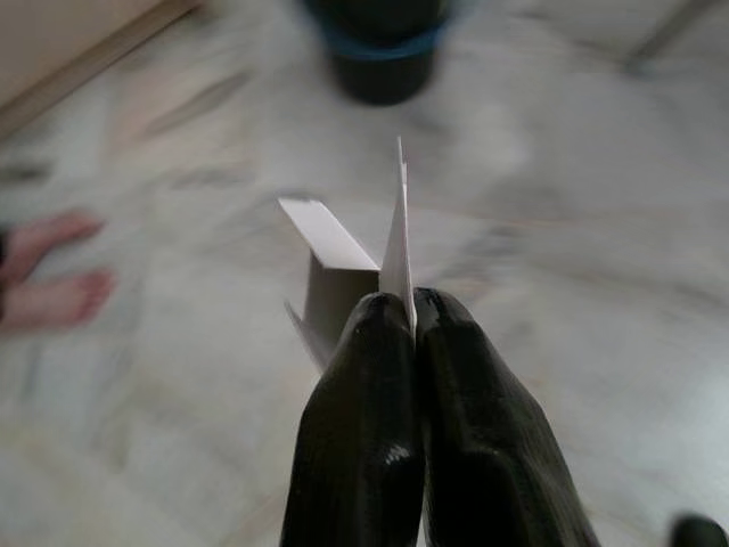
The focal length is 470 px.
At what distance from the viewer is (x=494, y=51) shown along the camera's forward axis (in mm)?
900

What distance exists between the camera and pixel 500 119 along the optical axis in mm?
857

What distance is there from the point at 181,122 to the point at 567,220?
2.516ft

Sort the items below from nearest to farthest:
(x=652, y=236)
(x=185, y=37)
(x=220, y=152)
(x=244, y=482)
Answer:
1. (x=244, y=482)
2. (x=652, y=236)
3. (x=220, y=152)
4. (x=185, y=37)

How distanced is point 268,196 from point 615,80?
27.04 inches

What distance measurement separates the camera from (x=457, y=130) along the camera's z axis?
859 millimetres

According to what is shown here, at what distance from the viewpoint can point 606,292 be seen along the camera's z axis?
30.60 inches

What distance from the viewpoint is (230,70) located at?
3.145 feet

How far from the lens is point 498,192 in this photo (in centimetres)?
82.3

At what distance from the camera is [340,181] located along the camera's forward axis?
2.786 ft

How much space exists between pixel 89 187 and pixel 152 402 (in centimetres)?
44.8

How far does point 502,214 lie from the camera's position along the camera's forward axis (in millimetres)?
813

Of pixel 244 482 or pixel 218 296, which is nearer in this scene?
pixel 244 482

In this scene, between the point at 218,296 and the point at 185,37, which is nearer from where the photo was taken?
the point at 218,296

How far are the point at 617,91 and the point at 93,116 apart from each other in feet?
3.443

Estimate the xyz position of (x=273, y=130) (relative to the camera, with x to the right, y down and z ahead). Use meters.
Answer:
(-0.177, -0.276, 0.896)

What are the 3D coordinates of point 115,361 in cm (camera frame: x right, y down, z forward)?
(-44.3, 15.8, 81.6)

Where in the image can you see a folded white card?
(347, 267)
